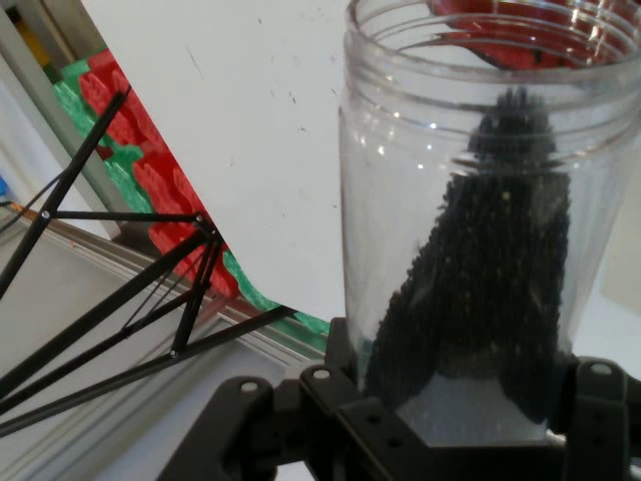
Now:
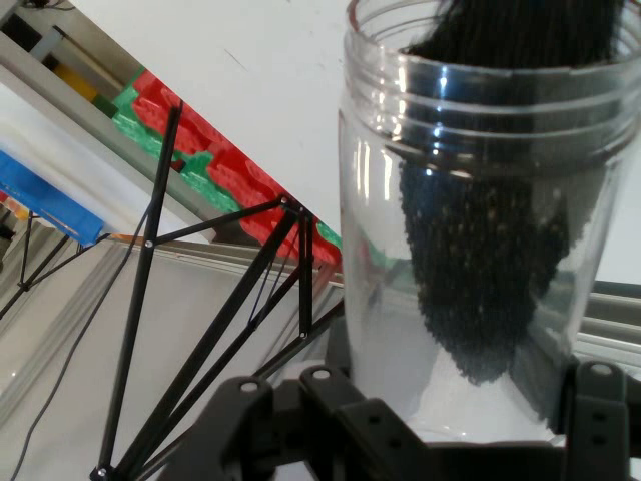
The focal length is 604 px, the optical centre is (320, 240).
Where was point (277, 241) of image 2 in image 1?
[178, 256]
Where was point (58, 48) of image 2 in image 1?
[27, 6]
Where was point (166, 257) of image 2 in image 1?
[61, 243]
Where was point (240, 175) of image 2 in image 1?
[164, 181]
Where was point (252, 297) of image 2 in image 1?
[133, 305]
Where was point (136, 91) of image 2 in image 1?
[88, 66]
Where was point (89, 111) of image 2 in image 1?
[35, 73]
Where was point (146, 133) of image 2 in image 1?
[83, 110]
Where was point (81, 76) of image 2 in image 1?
[39, 39]
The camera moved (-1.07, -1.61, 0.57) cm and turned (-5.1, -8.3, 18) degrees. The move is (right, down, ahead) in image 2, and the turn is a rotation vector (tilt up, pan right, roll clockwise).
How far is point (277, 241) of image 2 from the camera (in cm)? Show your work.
Same point in image 1: (178, 256)
Lens distortion: small
Corrected for the turn = (178, 256) rotated by (5.1, 8.3, -18) degrees = (270, 232)
Shift in y = 232 - 241 = -9 px, too small to triangulate
Depth by eye: about 89.8 cm
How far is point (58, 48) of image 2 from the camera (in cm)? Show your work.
Same point in image 1: (27, 6)
Lens distortion: small
Corrected for the turn = (27, 6) rotated by (5.1, 8.3, -18) degrees = (58, 47)
Shift in y = 47 - 48 = -1 px, too small to triangulate
Depth by eye: about 252.5 cm
